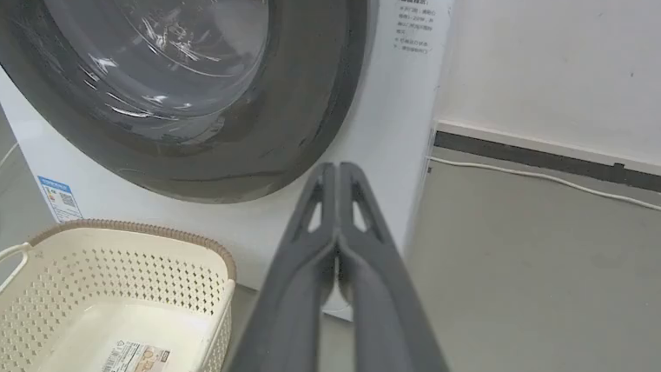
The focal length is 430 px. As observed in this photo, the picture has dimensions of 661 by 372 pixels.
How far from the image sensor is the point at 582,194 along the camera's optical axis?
0.907 metres

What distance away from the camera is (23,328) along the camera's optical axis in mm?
563

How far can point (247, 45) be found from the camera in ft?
1.483

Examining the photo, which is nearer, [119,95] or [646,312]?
[119,95]

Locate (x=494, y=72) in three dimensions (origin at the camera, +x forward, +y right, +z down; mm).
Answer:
(867, 341, -235)

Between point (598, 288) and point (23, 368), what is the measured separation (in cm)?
87.8

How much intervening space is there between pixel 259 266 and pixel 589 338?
0.512 m

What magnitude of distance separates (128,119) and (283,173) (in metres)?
0.211

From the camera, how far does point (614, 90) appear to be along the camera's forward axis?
813 mm

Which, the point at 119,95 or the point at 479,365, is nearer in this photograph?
the point at 119,95

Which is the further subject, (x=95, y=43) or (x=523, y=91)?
(x=523, y=91)

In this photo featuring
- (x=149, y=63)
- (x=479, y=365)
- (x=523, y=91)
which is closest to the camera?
(x=149, y=63)

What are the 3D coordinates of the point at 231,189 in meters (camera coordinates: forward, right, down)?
(0.470, -0.110, 0.003)

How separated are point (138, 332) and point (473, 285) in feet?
1.749

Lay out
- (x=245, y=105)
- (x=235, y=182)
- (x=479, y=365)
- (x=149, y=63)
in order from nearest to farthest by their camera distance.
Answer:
1. (x=245, y=105)
2. (x=235, y=182)
3. (x=149, y=63)
4. (x=479, y=365)

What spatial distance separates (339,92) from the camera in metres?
0.343

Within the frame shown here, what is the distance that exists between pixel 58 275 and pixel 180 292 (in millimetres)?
172

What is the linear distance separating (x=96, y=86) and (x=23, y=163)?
1.978 ft

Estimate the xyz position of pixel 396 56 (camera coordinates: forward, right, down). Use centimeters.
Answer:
(36.0, 5.7, -11.2)

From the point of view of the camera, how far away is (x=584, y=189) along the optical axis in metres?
0.912

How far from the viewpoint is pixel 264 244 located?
1.922 ft

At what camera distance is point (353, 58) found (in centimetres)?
32.2

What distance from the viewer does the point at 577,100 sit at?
0.845m
